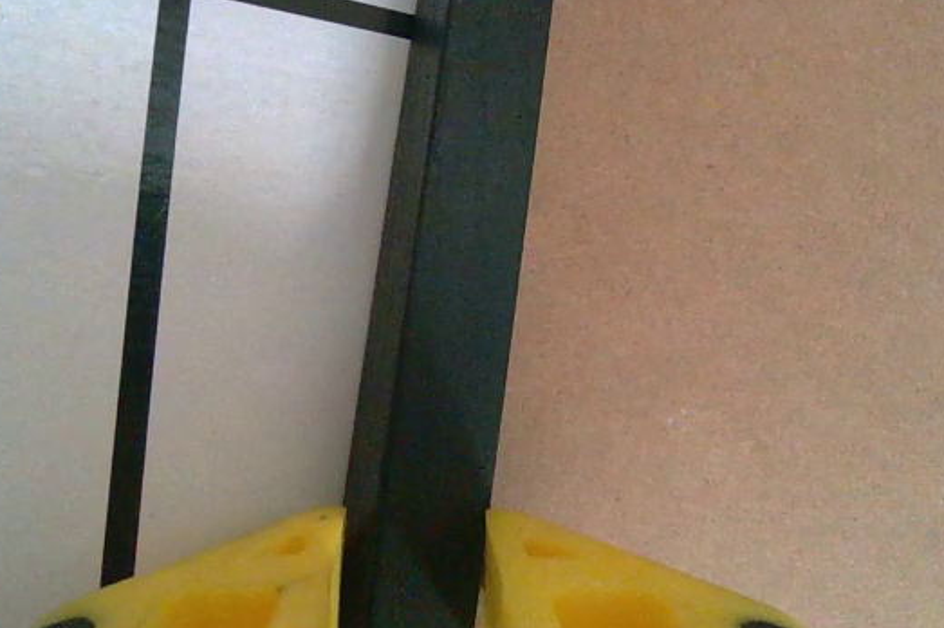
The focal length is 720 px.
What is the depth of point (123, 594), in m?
0.069
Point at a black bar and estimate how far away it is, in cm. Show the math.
Pixel: (425, 448)
Endpoints: (379, 270), (515, 287)
Apparent size = sqrt((515 - 379)^2 + (287 - 270)^2) = 137 px
Real size ≈ 1.8 cm
Depth = focal length * real size / apparent size = 720 * 1.8 / 137 = 9.5 cm
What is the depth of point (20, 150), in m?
0.087
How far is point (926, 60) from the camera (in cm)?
14.1
